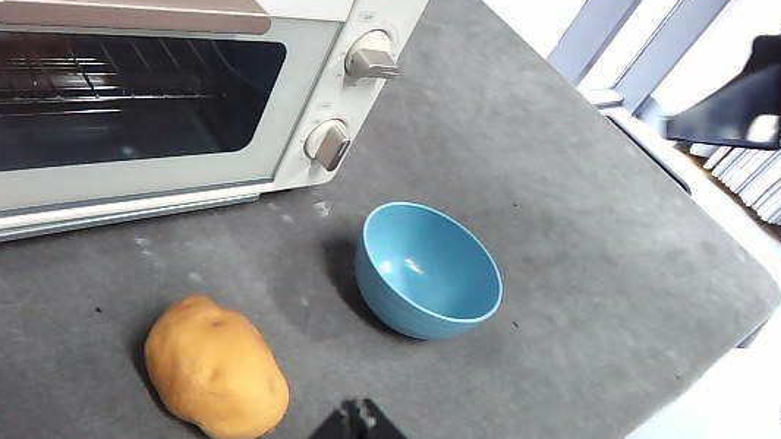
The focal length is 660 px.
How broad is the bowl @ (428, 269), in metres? 0.119 m.
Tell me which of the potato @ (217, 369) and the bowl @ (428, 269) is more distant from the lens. The bowl.
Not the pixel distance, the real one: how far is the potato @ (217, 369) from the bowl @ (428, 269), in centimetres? 24.6 cm.
